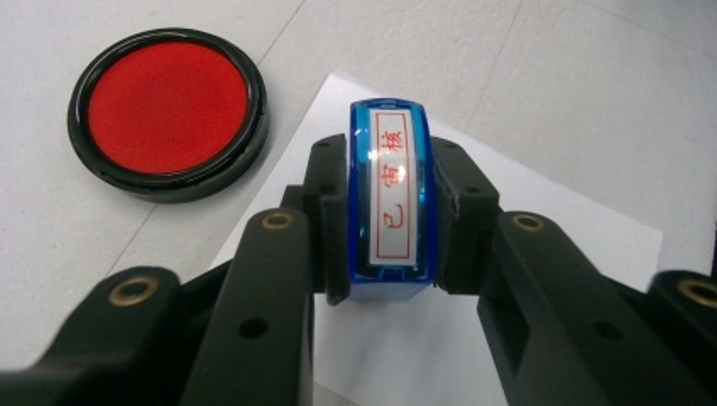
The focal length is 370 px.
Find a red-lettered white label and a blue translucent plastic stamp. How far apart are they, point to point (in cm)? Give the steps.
Red-lettered white label: at (394, 210), depth ≈ 9.1 cm
Blue translucent plastic stamp: at (391, 188), depth ≈ 9.1 cm
Gap across the image ≈ 0.6 cm
Depth gap = 9.1 − 9.1 = 0.0 cm
Total distance = √(gap across the image² + depth gap²) = √(0.6² + 0.0²) = 0.6 cm
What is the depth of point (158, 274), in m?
0.062
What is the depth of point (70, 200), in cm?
13.1
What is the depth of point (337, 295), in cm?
9.5
